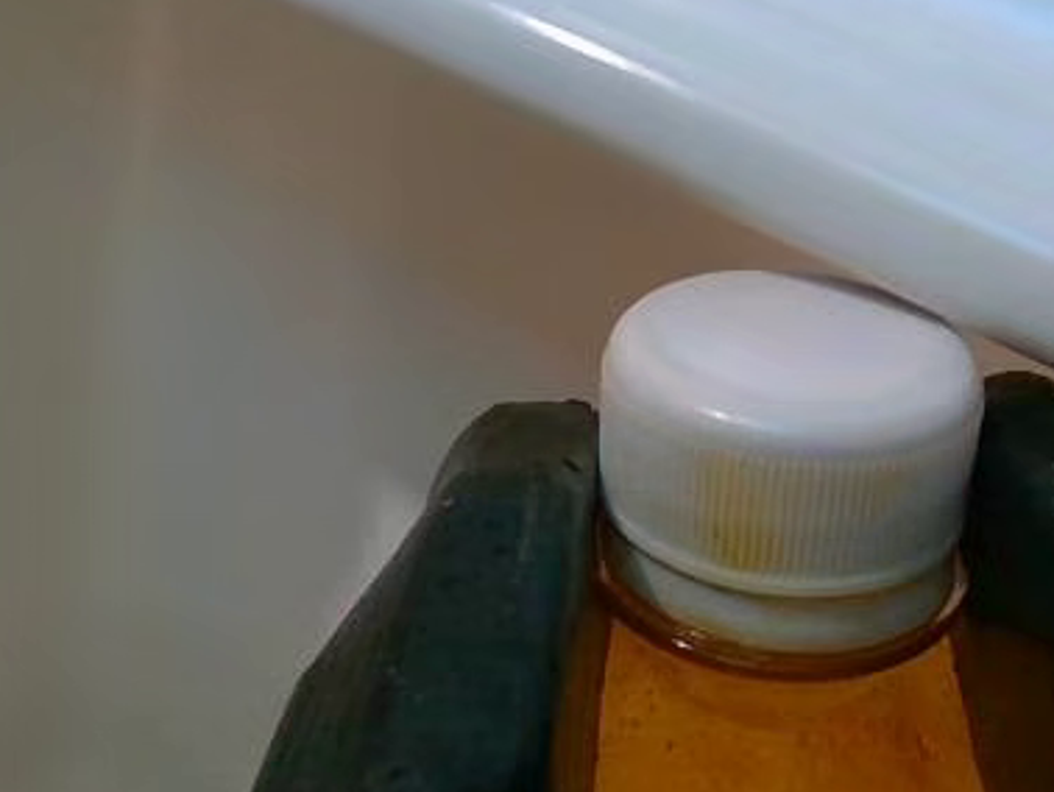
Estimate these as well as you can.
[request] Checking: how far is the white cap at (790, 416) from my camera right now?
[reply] 2.8 in.
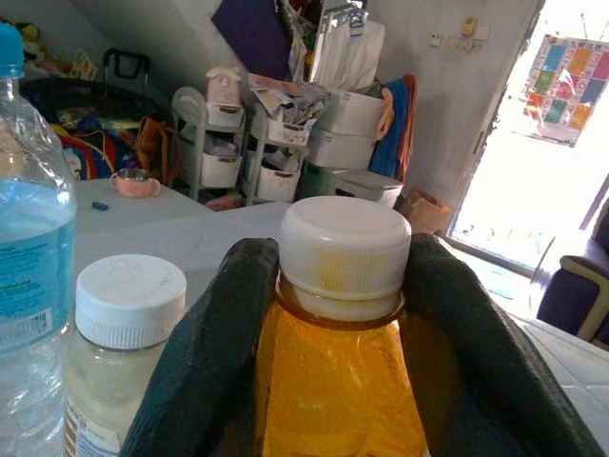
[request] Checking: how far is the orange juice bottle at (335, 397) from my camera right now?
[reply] 3.3 in.
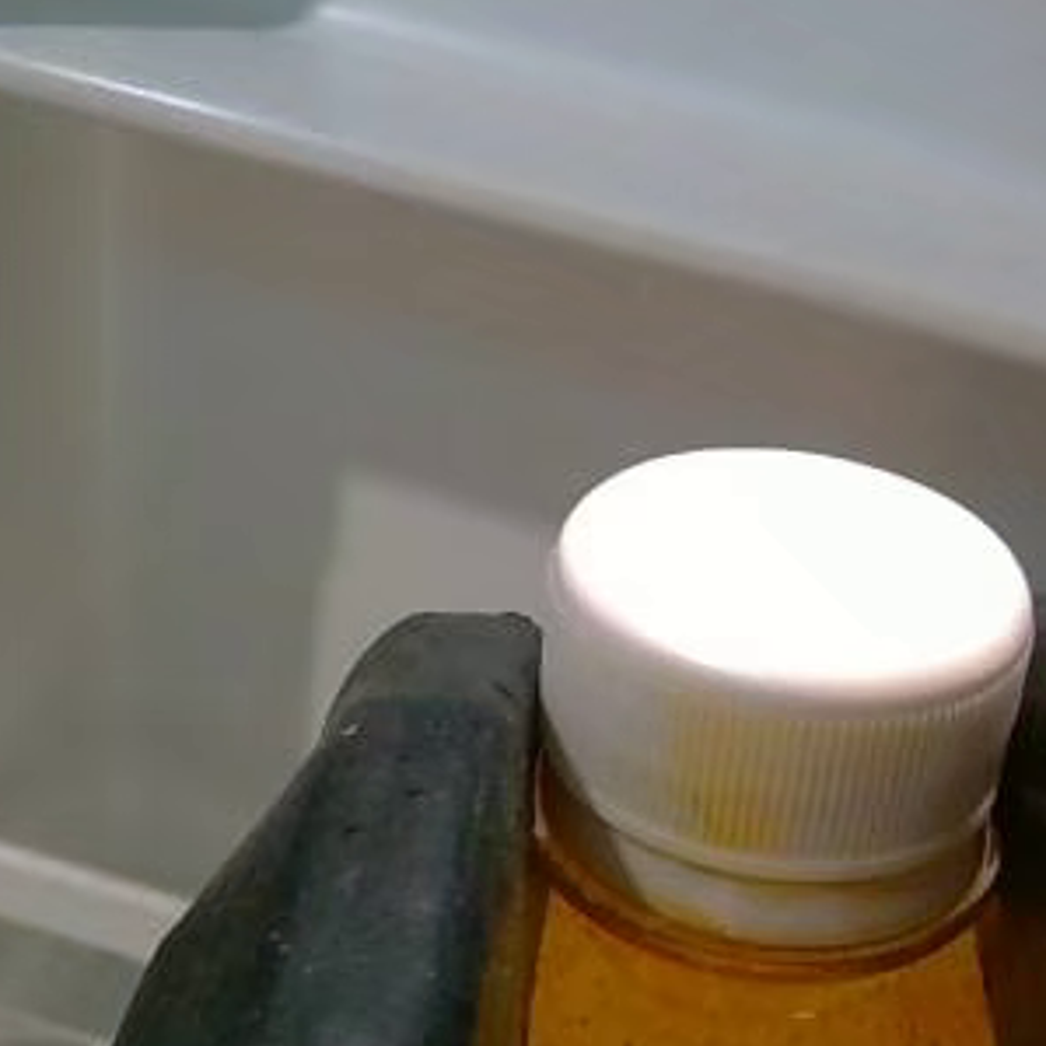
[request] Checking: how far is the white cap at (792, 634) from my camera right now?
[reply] 2.9 in.
